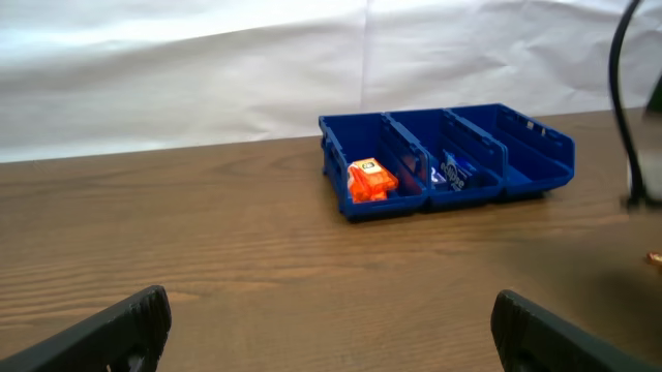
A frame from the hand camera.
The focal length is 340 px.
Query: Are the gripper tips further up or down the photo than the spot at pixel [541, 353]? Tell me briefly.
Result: In the photo, the gripper tips appear further up.
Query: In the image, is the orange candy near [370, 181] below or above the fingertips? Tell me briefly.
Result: The orange candy near [370, 181] appears above the fingertips in the image.
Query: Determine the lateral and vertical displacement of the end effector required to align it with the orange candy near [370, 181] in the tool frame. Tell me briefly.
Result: Shift 1.5 inches to the right and 4.0 inches down.
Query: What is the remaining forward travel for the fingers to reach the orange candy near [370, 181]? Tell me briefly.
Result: 11.8 inches along the approach axis.
